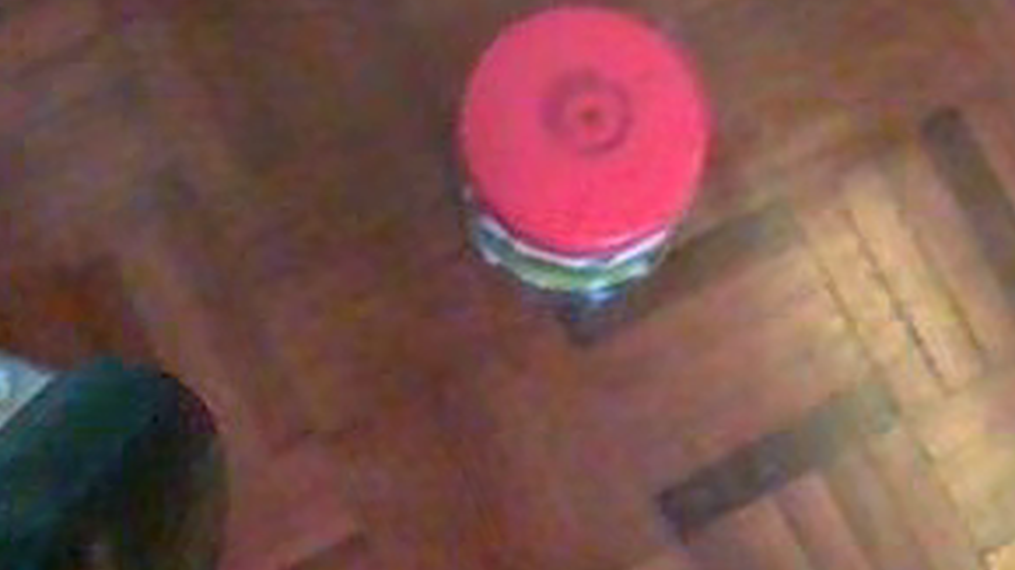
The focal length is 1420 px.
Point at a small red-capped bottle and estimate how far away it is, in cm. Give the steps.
Location: (586, 148)
Endpoints: (456, 121), (701, 182)
Apparent size = √((701 - 456)² + (182 - 121)²) = 252 px
Real size ≈ 10.1 cm
Distance from the camera = focal length × real size / apparent size = 1420 × 10.1 / 252 = 56.9 cm
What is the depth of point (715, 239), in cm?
68.0
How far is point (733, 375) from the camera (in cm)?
67.6
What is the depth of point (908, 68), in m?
0.697
